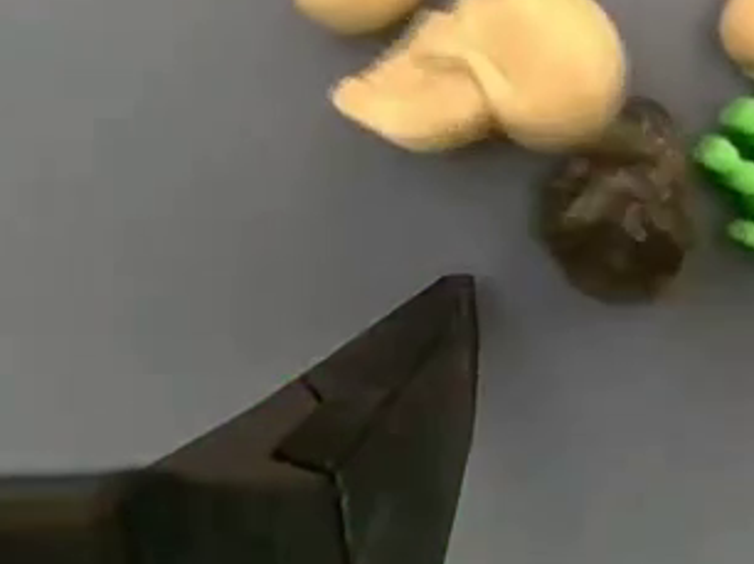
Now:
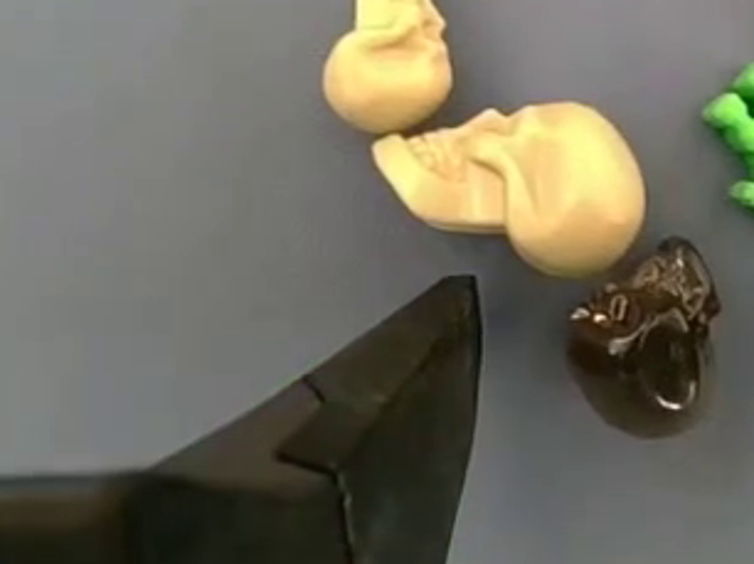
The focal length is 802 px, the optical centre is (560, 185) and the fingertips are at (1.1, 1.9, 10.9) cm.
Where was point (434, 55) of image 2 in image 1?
out of view
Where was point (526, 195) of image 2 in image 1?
[498, 80]
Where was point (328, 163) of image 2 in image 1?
[303, 74]
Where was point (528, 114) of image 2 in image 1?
out of view
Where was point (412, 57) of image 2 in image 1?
out of view
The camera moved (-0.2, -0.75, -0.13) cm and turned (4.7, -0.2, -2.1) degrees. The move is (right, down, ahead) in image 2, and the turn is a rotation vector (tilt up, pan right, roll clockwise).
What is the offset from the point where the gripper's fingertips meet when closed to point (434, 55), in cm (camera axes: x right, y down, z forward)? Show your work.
In image 1: out of view, so can't triangulate
Depth ≈ 10.0 cm
Right of the camera = (x - centre x) * depth / focal length = (434 - 560) * 10.0 / 802 = -1.6 cm
Down from the camera = (y - centre y) * depth / focal length = (55 - 185) * 10.0 / 802 = -1.6 cm
From the fingertips = (right, down, depth) - fingertips = (-1.6, -1.6, 10.0) - (1.1, 1.9, 10.9) = (-2.7, -3.5, -0.9) cm
If I closed now, would that point be between the fingertips? no
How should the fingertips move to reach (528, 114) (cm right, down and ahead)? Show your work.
In image 1: out of view, so can't triangulate
Depth ≈ 9.8 cm
Right of the camera = (x - centre x) * depth / focal length = (528 - 560) * 9.8 / 802 = -0.4 cm
Down from the camera = (y - centre y) * depth / focal length = (114 - 185) * 9.8 / 802 = -0.9 cm
From the fingertips = (right, down, depth) - fingertips = (-0.4, -0.9, 9.8) - (1.1, 1.9, 10.9) = (-1.5, -2.8, -1.1) cm
If I closed now, would that point be between the fingertips? no
